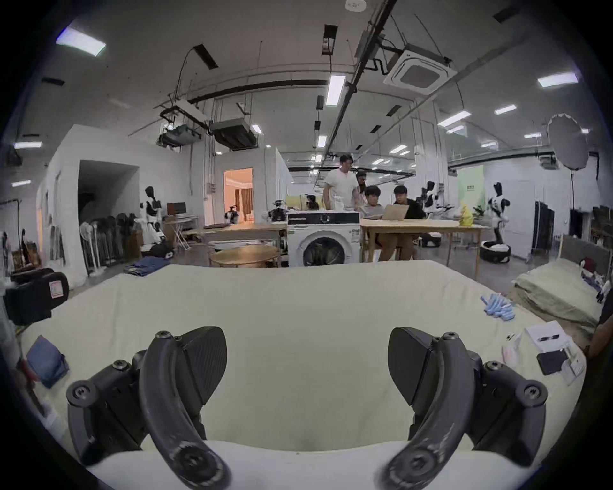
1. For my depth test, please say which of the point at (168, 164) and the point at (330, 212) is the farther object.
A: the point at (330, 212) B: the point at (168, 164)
B
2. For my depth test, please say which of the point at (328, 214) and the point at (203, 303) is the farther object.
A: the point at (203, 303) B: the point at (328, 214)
B
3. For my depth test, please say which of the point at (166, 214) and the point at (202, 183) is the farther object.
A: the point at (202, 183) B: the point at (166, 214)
A
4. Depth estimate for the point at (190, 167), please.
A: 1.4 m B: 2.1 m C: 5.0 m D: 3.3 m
C
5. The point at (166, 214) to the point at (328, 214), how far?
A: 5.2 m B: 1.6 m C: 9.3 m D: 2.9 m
A
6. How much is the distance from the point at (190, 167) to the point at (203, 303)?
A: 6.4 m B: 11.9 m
A
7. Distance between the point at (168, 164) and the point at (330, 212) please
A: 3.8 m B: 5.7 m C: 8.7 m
B
